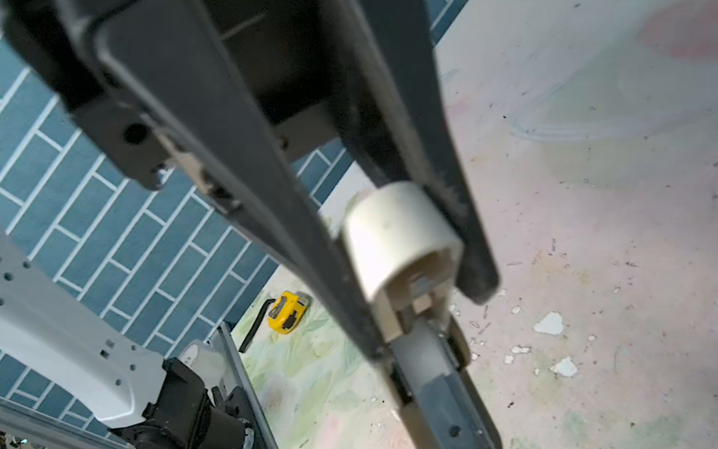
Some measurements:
Of the point at (409, 171) and the point at (572, 218), the camera is closer to the point at (409, 171).
In the real scene, the point at (272, 343) and the point at (702, 292) are separated by 18.5 in, point to point.
In camera coordinates, the point at (160, 62) has a depth of 3.2 in.
The camera is separated from the point at (702, 292) by 10.3 in.
The point at (11, 81) appears at a camera distance of 22.6 in.
